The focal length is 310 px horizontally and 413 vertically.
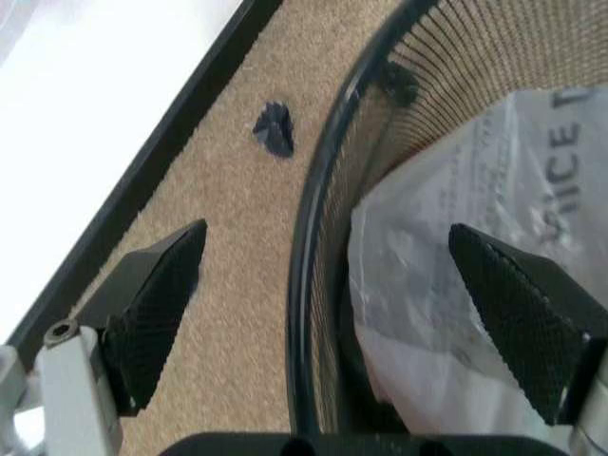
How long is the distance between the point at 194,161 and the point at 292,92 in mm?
142

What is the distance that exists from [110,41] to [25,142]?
0.089m

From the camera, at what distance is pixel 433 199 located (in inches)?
7.30

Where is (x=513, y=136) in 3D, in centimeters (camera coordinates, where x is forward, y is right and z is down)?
(17.1, 11.8, -4.0)

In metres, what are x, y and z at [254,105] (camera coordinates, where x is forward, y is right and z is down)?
(0.401, -0.061, -0.121)

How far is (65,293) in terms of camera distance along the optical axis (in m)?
0.351

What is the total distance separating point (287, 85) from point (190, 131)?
0.131 m

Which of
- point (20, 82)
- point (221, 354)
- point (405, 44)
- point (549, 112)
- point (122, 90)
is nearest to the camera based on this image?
point (405, 44)

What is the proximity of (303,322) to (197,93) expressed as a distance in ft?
1.050

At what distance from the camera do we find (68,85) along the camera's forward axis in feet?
0.808

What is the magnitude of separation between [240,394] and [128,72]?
27.6cm

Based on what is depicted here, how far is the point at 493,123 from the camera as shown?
0.175 m

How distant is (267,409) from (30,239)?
0.267m

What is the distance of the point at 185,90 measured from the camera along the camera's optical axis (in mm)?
351

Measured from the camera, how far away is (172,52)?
313 mm

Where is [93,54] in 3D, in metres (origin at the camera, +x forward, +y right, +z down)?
(0.250, -0.169, -0.108)

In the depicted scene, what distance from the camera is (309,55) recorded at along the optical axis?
40.4 cm

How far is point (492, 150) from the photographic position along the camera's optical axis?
0.175 m

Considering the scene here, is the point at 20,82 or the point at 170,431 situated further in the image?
the point at 170,431

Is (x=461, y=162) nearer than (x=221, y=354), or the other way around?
(x=461, y=162)

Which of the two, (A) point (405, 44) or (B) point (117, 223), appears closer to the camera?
(A) point (405, 44)

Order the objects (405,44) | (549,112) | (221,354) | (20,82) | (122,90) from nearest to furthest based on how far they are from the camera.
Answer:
(405,44) < (549,112) < (20,82) < (122,90) < (221,354)

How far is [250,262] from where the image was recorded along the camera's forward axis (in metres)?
0.378
